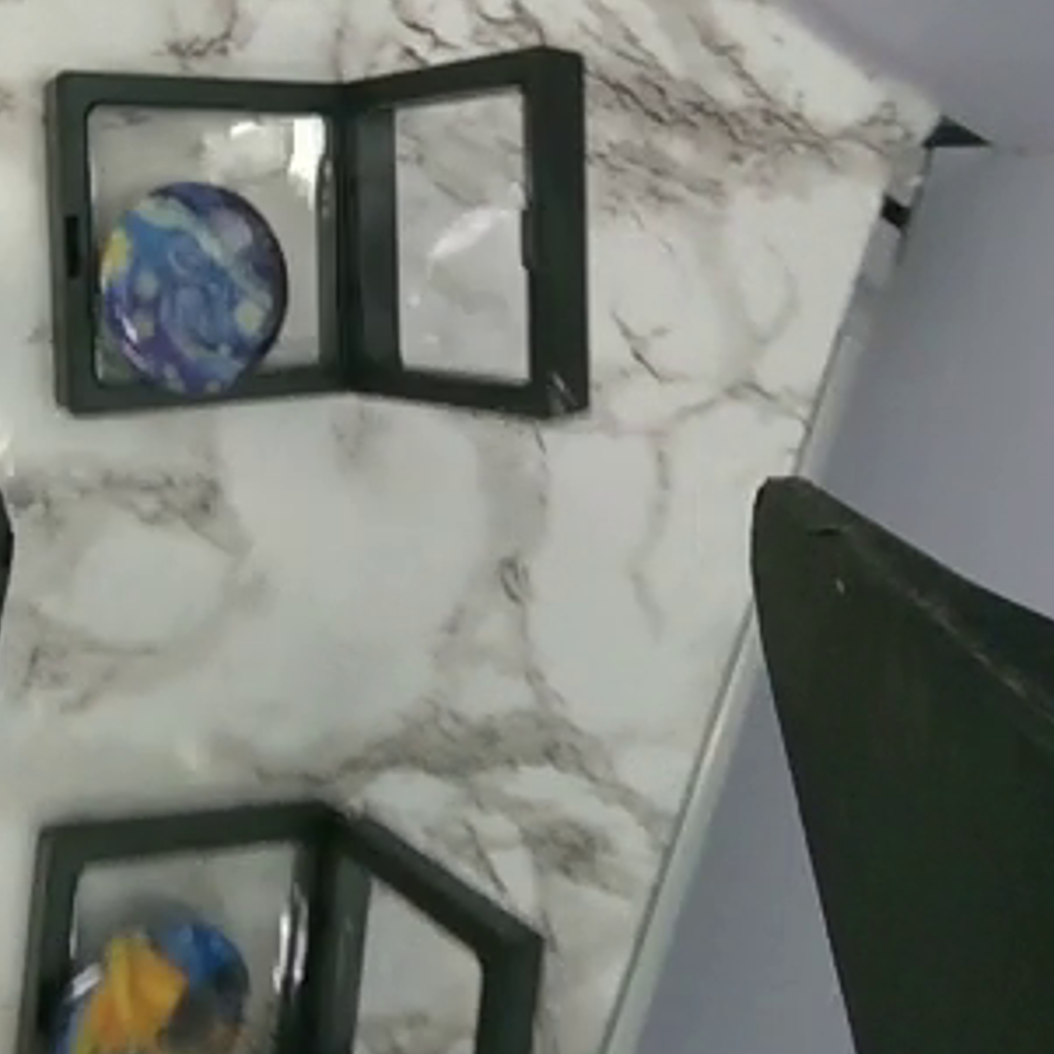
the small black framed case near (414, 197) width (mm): 69
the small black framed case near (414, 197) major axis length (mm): 109
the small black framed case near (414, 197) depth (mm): 327
